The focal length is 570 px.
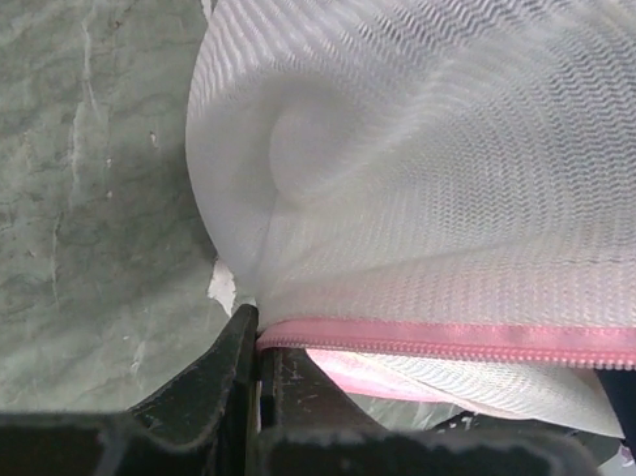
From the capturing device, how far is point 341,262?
115 millimetres

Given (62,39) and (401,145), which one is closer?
(401,145)

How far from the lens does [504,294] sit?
92 millimetres

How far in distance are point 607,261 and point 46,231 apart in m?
0.129

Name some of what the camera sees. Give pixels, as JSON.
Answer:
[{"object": "pink zipper", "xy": [547, 343]}]

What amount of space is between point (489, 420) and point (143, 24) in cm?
26.7

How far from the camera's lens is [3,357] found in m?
0.149

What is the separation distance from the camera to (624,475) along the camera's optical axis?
18.77 inches

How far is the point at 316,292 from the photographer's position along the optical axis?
11.5 centimetres

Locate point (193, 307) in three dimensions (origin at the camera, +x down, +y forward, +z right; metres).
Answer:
(0.022, 0.179, -0.040)

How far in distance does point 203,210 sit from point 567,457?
142mm

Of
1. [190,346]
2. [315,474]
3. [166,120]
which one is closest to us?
[315,474]

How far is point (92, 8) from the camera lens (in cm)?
13.4

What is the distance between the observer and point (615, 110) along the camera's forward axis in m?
0.084

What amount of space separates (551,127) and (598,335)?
0.108ft

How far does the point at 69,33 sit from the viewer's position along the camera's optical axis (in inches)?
5.22

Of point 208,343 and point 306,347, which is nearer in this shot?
point 306,347

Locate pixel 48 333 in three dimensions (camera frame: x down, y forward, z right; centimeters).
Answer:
(2.7, 15.4, -7.6)
